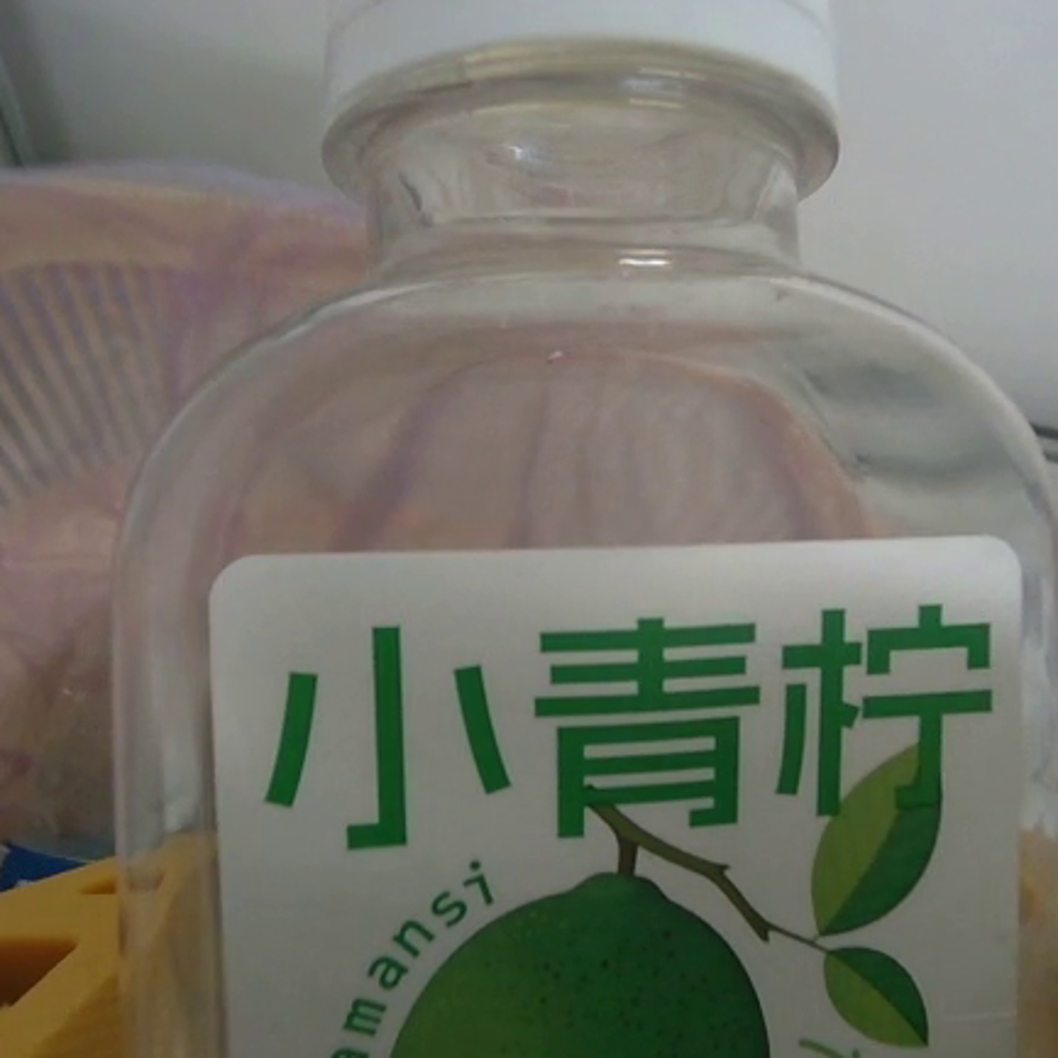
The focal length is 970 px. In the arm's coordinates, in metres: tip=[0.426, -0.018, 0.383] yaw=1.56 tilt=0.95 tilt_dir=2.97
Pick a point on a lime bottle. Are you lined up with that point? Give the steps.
Lime bottle: pixel (619, 670)
Spot straight below the gripper: (602, 879)
Error right in the image ≈ -0.008 m
Error up in the image ≈ 0.006 m
Image right, in the arm's axes = (cos(yaw), sin(yaw)) = (cos(1.56), sin(1.56)) = (0.011, 1.000)
Image up, in the arm's axes = (-sin(yaw), cos(yaw)) = (-1.000, 0.011)
Move = error right × image right + error up × image up = -0.008 × (0.011, 1.000) + 0.006 × (-1.000, 0.011) = (-0.006, -0.008) m
Goal = tip + move = (0.426, -0.018) + (-0.006, -0.008) = (0.420, -0.026) m
Length of the move = √((-0.006)² + (-0.008)²) = 0.010 m
Lined up (within 0.02 m)? 0.010 < 0.02, so yes
